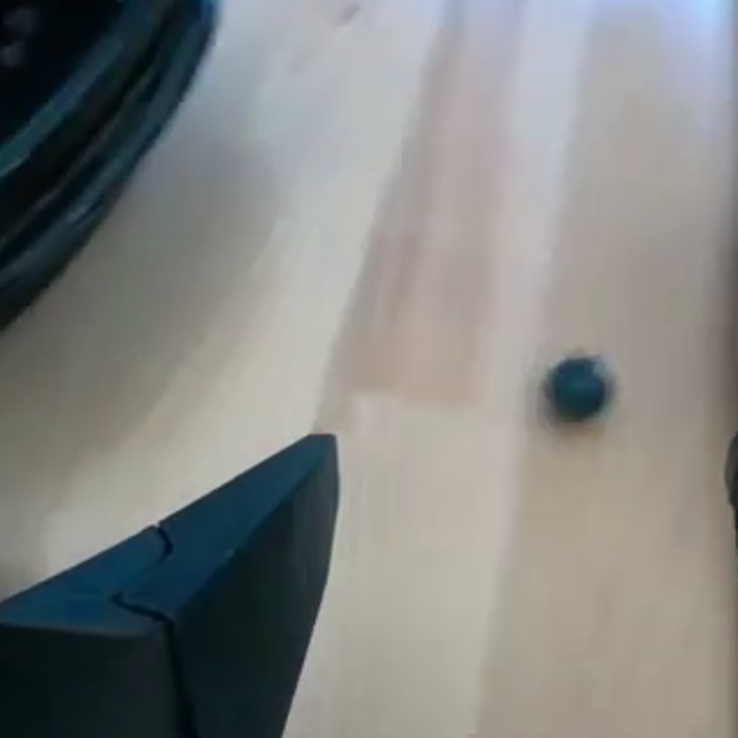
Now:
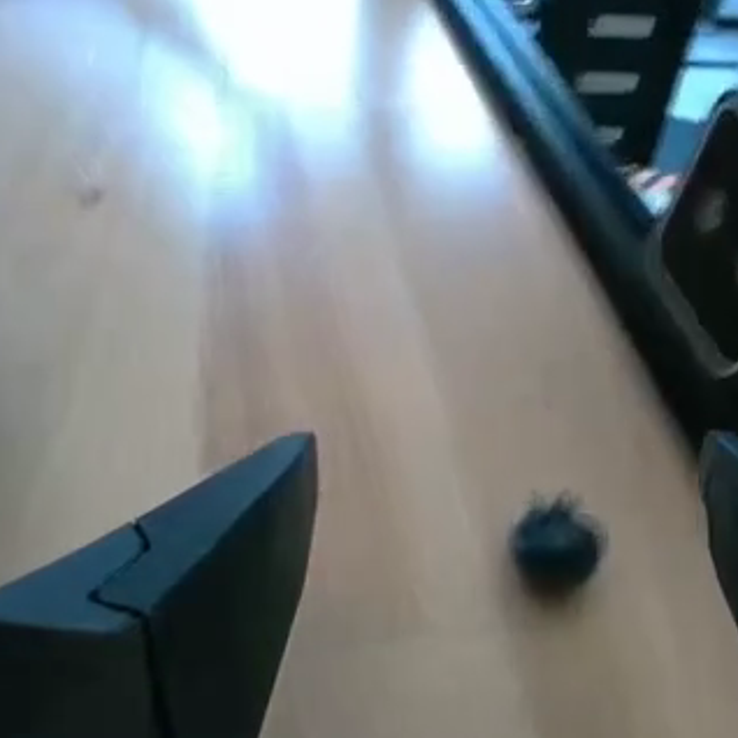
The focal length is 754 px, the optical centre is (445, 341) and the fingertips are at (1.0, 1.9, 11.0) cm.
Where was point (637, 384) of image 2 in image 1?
[727, 278]
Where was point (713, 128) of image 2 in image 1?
out of view
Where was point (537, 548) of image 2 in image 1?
[561, 387]
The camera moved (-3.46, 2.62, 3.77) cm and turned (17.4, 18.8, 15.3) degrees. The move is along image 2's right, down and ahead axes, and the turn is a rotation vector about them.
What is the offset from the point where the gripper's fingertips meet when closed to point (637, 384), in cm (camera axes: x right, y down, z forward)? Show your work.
Match in image 1: (727, 278)
Lens distortion: small
Corrected for the turn = (727, 278) rotated by (-17.4, -18.8, -15.3) degrees = (475, 469)
Parallax in x = 475 − 637 = -162 px
Pixels from centre = 475 − 445 = 30 px
Depth = (focal length × move right − pixels from centre × move ahead) / parallax = (754 × (-3.46) − 30 × 3.77) / (-162) = (-2608.84 − 113.1) / (-162) = -2721.94 / (-162) = 16.8 cm
Right of the camera = (x − centre x) × depth / focal length = (637 − 445) × 16.8 / 754 = 4.3 cm
Down from the camera = (y − centre y) × depth / focal length = (384 − 341) × 16.8 / 754 = 1.0 cm
Offset = (right, down, depth) − fingertips = (4.3, 1.0, 16.8) − (1.0, 1.9, 11.0) = (3.3, -0.9, 5.8) cm
If I closed now, would that point be between the fingertips? no
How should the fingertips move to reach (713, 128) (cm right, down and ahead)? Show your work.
Match in image 1: out of view, so can't triangulate
Estimated depth ≈ 15.3 cm
Right of the camera = (x − centre x) × depth / focal length = (713 − 445) × 15.3 / 754 = 5.4 cm
Down from the camera = (y − centre y) × depth / focal length = (128 − 341) × 15.3 / 754 = -4.3 cm
Offset = (right, down, depth) − fingertips = (5.4, -4.3, 15.3) − (1.0, 1.9, 11.0) = (4.4, -6.2, 4.3) cm
If I closed now, would that point be between the fingertips? no
